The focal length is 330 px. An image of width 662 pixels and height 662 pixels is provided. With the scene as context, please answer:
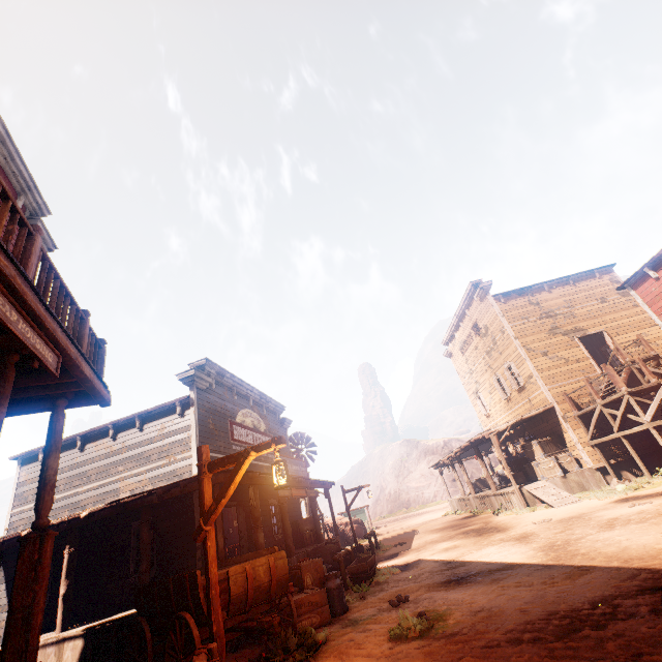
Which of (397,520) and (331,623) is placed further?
(397,520)

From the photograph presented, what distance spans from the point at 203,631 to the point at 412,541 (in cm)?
1359

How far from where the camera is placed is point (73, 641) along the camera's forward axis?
8.41 m

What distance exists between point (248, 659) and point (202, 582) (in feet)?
5.78

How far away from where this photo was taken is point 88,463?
12750mm

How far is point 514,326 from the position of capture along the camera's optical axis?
64.2 feet

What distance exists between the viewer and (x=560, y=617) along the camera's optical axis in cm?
438

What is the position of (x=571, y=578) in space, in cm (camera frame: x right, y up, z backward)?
(404, -416, -556)

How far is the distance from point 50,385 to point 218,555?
6.09 meters

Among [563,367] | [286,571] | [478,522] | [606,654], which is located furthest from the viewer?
[563,367]

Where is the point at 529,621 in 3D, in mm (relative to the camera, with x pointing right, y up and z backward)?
(2702, -3958, -4516)

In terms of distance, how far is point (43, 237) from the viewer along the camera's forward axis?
1084cm

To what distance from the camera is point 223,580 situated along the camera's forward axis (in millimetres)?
5668

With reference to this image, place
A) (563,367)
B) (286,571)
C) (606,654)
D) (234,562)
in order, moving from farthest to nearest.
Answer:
(563,367)
(234,562)
(286,571)
(606,654)

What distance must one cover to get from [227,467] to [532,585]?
5.68m

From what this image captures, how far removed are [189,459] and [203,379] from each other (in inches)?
123

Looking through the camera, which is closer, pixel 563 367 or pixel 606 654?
pixel 606 654

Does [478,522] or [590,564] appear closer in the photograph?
[590,564]

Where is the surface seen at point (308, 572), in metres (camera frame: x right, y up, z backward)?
(-0.53, -5.73, -7.86)

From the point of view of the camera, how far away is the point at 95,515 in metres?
9.54

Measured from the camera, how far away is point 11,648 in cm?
401

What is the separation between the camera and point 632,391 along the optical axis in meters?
13.6

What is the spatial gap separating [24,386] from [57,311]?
1.35 m
